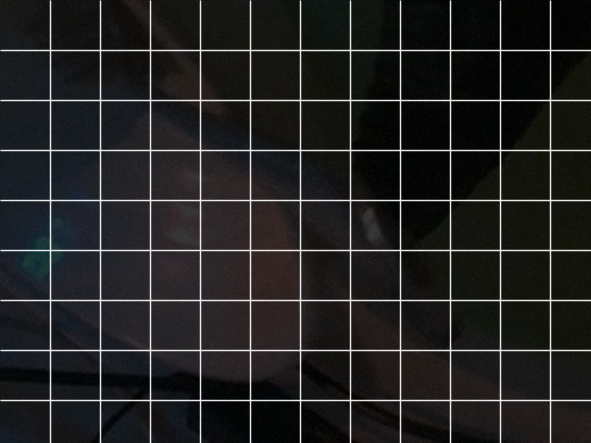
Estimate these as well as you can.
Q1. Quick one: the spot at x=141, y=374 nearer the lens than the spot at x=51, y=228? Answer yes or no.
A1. No.

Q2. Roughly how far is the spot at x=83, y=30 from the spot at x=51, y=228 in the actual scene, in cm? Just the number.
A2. 6.1

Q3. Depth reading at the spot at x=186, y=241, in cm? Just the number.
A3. 21.1

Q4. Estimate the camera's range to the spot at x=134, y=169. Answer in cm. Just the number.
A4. 23.0

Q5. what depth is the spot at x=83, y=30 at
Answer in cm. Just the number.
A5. 21.7

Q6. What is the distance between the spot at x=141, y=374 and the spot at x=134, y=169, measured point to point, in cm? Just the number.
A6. 21.4

